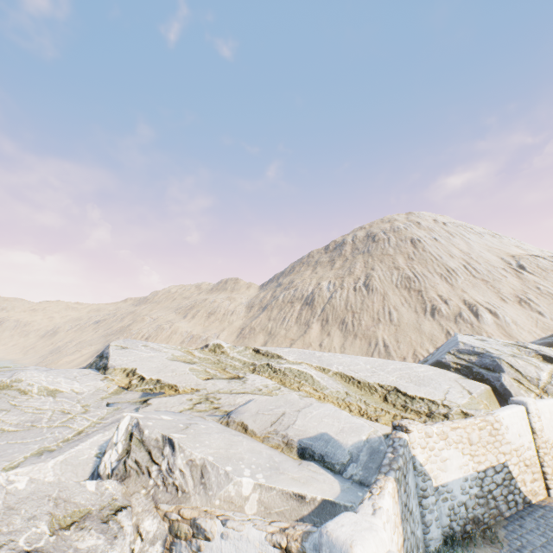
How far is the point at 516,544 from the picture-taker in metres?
7.77

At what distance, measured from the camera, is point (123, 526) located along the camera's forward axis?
441 cm

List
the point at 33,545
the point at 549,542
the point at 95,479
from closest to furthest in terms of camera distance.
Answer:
the point at 33,545, the point at 95,479, the point at 549,542

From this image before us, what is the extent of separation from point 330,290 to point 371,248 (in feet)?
69.9

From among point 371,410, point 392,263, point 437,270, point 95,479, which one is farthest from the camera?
point 392,263

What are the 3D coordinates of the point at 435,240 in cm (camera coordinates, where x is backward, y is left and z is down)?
(-7125, -4086, -924)

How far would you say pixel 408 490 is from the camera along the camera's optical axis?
6.77 meters

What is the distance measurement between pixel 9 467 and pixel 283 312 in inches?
2416

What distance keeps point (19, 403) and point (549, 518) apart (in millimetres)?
17905

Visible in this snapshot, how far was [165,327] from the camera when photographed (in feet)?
248

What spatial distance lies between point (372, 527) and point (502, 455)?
370 inches

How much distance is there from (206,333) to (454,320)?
53.7 m

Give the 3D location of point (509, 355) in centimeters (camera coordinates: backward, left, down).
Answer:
(-1728, -1455, 494)

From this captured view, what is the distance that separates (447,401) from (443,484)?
5.50 meters

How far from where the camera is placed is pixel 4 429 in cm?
823

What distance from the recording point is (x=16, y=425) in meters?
8.44

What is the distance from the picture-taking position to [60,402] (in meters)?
9.77

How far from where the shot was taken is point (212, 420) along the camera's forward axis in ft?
27.6

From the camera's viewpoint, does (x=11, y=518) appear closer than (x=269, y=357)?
Yes

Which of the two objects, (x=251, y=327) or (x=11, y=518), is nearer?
(x=11, y=518)

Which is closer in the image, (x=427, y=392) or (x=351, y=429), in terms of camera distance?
(x=351, y=429)

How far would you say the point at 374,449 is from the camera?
7.66 m

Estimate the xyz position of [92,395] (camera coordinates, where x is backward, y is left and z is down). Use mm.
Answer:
(-10906, 7242, 4686)
